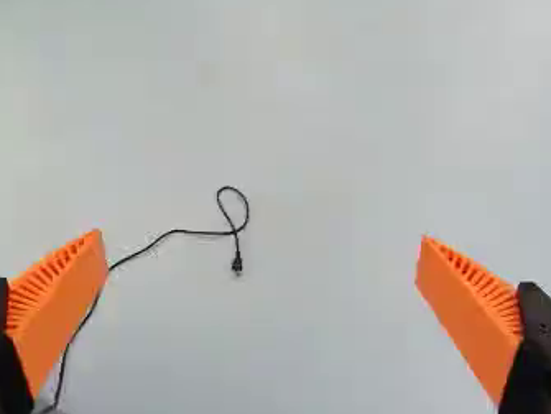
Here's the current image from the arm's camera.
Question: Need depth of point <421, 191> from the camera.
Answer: 48.1 inches

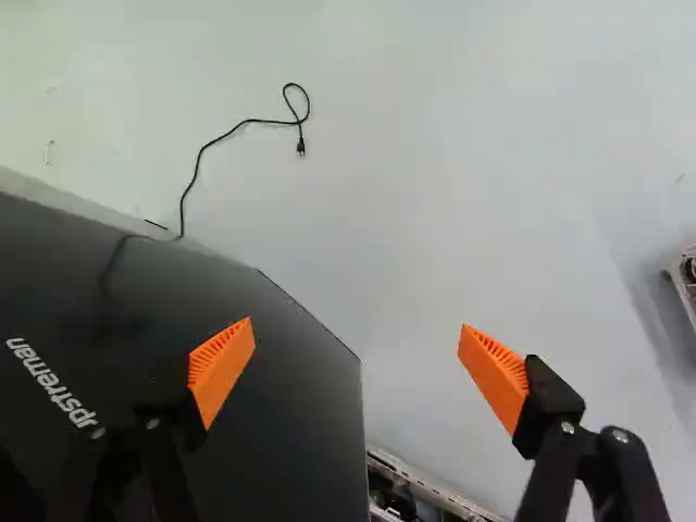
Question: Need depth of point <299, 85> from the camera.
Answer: 38.7 inches

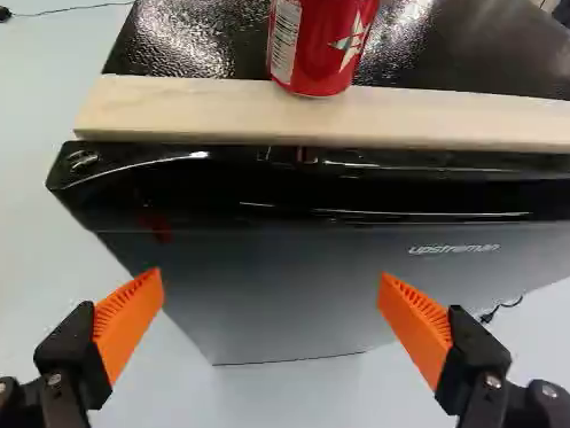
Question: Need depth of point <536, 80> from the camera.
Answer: 9.1 inches

